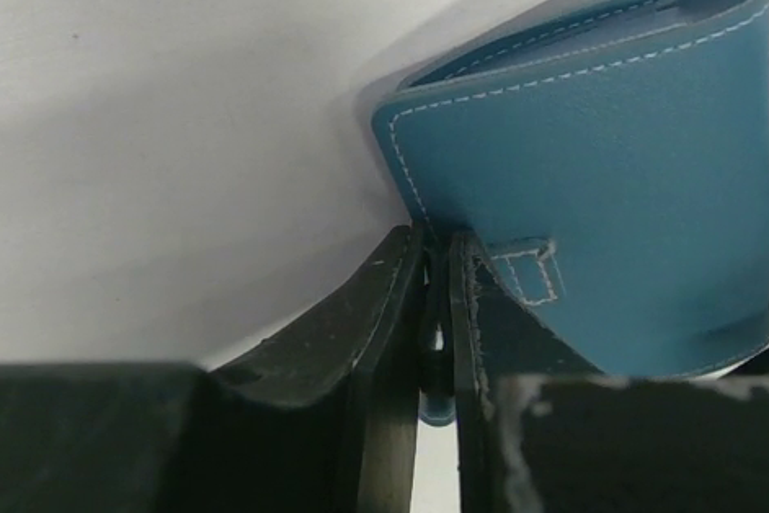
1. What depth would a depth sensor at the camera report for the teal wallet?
5 in
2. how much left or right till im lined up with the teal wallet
1 in right
